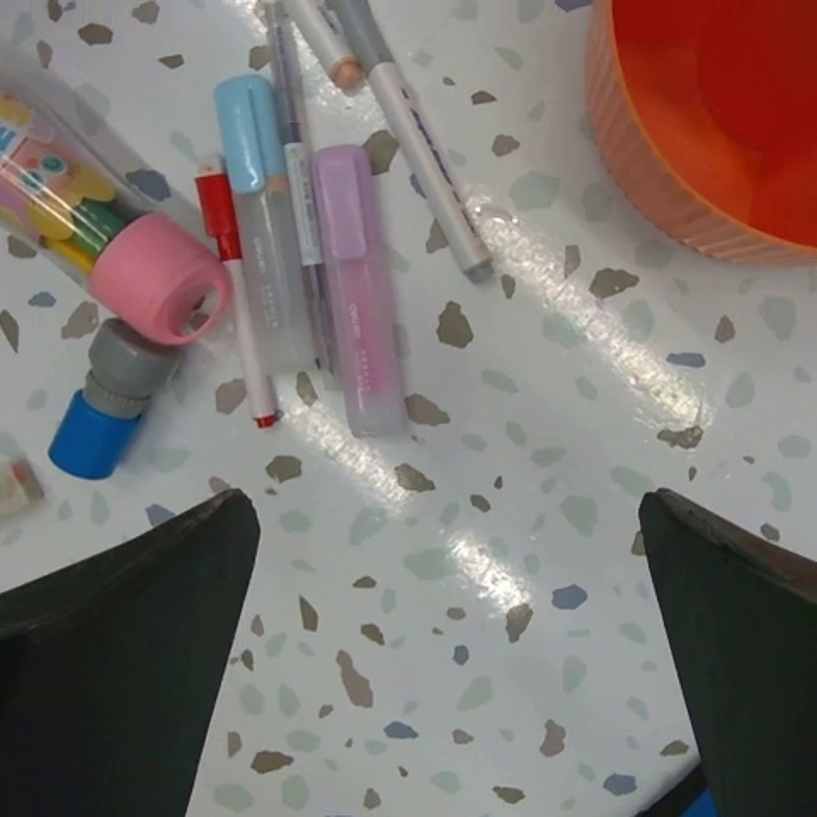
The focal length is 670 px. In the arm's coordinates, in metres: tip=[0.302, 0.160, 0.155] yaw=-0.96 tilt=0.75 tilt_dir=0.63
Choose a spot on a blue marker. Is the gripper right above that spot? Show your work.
Blue marker: pixel (257, 222)
Spot straight below the gripper: (454, 417)
Error right in the image: about -0.079 m
Error up in the image: about 0.081 m
Image right, in the arm's axes = (cos(yaw), sin(yaw)) = (cos(-0.96), sin(-0.96)) = (0.574, -0.819)
Image up, in the arm's axes = (-sin(yaw), cos(yaw)) = (0.819, 0.574)
Move = error right * image right + error up * image up = -0.079 * (0.574, -0.819) + 0.081 * (0.819, 0.574) = (0.021, 0.111) m
Goal = tip + move = (0.302, 0.160) + (0.021, 0.111) = (0.323, 0.271) m
Distance to move = sqrt(0.021^2 + 0.111^2) = 0.113 m
Lined up (within 0.02 m)? 0.113 >= 0.02, so no
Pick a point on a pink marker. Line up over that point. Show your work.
Pink marker: pixel (358, 290)
Spot straight below the gripper: (454, 417)
Error right in the image: about -0.040 m
Error up in the image: about 0.054 m
Image right, in the arm's axes = (cos(yaw), sin(yaw)) = (cos(-0.96), sin(-0.96)) = (0.574, -0.819)
Image up, in the arm's axes = (-sin(yaw), cos(yaw)) = (0.819, 0.574)
Move = error right * image right + error up * image up = -0.040 * (0.574, -0.819) + 0.054 * (0.819, 0.574) = (0.021, 0.064) m
Goal = tip + move = (0.302, 0.160) + (0.021, 0.064) = (0.323, 0.224) m
Distance to move = sqrt(0.021^2 + 0.064^2) = 0.067 m
Already lined up (within 0.02 m)? 0.067 >= 0.02, so no
